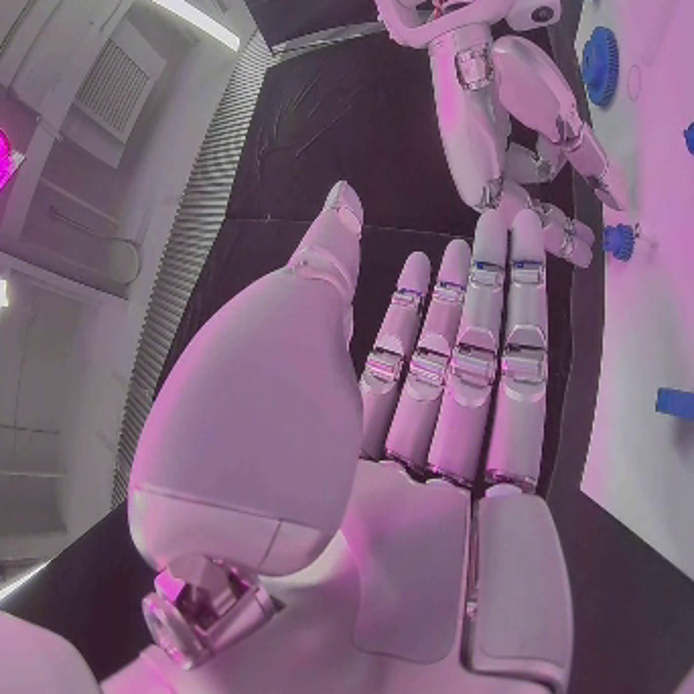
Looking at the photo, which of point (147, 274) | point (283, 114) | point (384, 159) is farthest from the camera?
point (147, 274)

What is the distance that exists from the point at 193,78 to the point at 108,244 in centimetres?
116.5

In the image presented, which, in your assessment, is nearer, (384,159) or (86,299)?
(384,159)

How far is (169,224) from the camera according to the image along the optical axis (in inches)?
49.73

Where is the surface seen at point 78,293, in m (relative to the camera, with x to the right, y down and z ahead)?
(-1.563, -0.194, 1.122)

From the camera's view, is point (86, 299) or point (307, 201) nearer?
point (307, 201)

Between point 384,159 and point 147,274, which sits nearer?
point 384,159

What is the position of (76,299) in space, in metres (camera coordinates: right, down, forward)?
(-1.608, -0.168, 1.142)

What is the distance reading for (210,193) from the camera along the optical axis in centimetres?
118.0

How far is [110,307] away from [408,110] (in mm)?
1825

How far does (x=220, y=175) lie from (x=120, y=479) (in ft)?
4.631

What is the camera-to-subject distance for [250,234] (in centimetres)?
101.2

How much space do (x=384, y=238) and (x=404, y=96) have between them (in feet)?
1.473

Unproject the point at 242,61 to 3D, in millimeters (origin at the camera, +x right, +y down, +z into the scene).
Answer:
(-652, -1443, 1284)

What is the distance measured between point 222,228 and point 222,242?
60mm

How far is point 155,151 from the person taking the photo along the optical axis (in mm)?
1378

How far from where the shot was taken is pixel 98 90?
93.2cm

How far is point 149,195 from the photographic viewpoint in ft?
4.459

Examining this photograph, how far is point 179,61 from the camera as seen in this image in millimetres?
1391

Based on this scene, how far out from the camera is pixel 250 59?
1243mm

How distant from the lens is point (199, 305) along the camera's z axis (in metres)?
1.084

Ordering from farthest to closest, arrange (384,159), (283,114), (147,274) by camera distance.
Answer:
(147,274) → (283,114) → (384,159)

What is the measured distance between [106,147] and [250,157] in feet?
3.748
